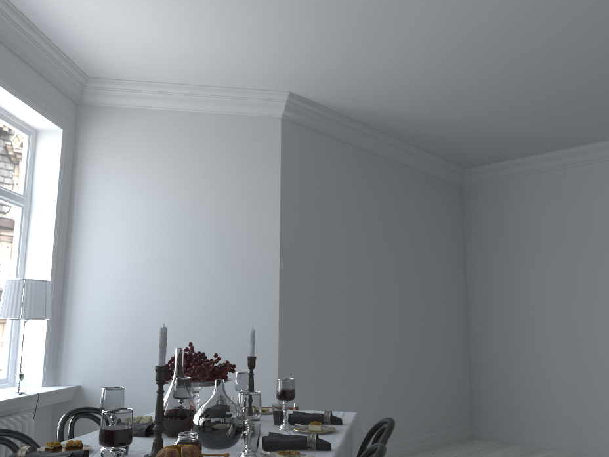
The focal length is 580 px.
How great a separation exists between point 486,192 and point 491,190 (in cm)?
7

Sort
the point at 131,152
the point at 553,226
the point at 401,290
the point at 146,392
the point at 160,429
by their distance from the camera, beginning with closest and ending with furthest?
the point at 160,429 → the point at 146,392 → the point at 131,152 → the point at 401,290 → the point at 553,226

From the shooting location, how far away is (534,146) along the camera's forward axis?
6627 mm

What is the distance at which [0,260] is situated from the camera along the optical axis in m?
4.30

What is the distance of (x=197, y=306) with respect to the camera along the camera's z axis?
4.82 metres

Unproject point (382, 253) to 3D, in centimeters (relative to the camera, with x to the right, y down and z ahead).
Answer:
(82, 27, 617)

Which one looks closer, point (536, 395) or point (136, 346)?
point (136, 346)

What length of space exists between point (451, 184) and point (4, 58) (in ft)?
17.6

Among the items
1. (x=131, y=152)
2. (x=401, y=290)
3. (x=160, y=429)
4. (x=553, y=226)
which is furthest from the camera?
(x=553, y=226)

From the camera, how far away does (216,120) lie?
5.12 metres

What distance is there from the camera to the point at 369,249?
6.00m

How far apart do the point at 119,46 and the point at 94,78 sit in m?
0.66

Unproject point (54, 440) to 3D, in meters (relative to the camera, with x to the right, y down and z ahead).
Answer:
(-1.93, 1.63, 4.46)

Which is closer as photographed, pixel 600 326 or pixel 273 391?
pixel 273 391

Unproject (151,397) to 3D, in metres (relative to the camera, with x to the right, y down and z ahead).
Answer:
(-1.22, 1.35, 4.64)

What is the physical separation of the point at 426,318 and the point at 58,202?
4.13 meters

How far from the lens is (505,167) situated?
7.23 meters

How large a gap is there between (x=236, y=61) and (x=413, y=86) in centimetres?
154

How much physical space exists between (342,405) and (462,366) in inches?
94.2

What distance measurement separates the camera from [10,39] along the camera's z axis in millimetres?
3898

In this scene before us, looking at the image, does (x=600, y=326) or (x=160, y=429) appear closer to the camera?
(x=160, y=429)

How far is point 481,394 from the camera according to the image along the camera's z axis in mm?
7154

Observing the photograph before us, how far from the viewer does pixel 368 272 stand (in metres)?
5.95
